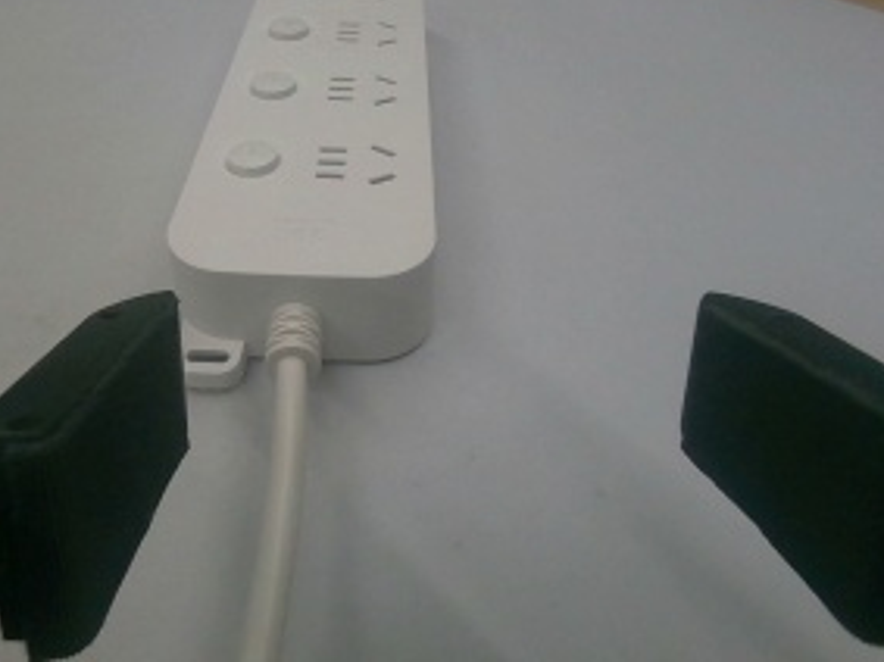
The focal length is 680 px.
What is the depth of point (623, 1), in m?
0.363
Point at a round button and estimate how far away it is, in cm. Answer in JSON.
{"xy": [254, 157], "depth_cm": 18.6}
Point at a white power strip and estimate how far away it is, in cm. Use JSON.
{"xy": [301, 223], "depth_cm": 16.9}
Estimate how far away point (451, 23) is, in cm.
33.7
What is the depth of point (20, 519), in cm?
6.3
